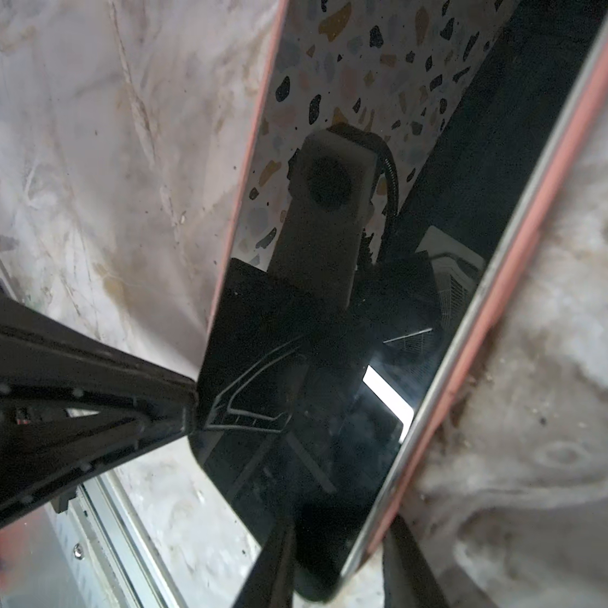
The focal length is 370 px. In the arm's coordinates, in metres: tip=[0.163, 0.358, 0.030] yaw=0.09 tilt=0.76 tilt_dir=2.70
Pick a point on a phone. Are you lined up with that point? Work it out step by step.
Phone: at (352, 324)
Spot straight below the gripper: (336, 535)
Gap right in the image ~ 0.006 m
Gap up in the image ~ 0.051 m
Image right, in the arm's axes = (cos(yaw), sin(yaw)) = (cos(0.09), sin(0.09)) = (0.996, 0.090)
Image up, in the arm's axes = (-sin(yaw), cos(yaw)) = (-0.090, 0.996)
Move = gap right * image right + gap up * image up = 0.006 * (0.996, 0.090) + 0.051 * (-0.090, 0.996) = (0.001, 0.051) m
Goal = tip + move = (0.163, 0.358) + (0.001, 0.051) = (0.164, 0.409) m
Length of the move = sqrt(0.001**2 + 0.051**2) = 0.051 m
Lined up (within 0.02 m)? 0.051 >= 0.02, so no
